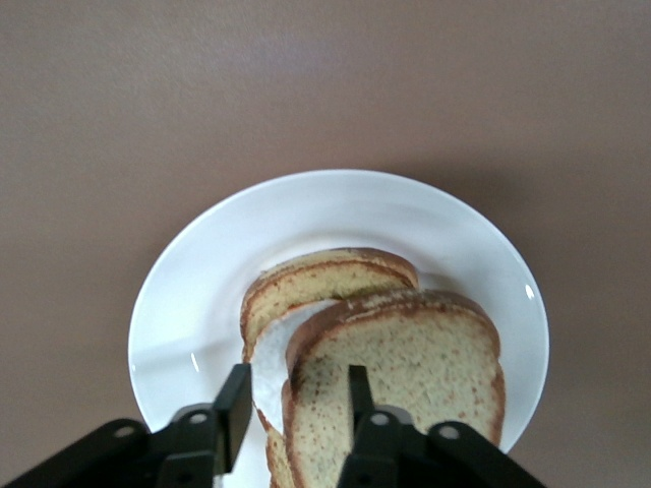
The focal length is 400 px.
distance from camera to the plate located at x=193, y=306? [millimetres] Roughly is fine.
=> 207 millimeters, roughly.
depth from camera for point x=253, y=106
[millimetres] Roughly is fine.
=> The depth is 200 millimeters.
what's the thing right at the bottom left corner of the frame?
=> a black gripper finger
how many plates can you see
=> There is one plate.
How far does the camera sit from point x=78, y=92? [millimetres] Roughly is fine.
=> Somewhere near 198 millimeters.
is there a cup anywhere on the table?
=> no, no cup in view
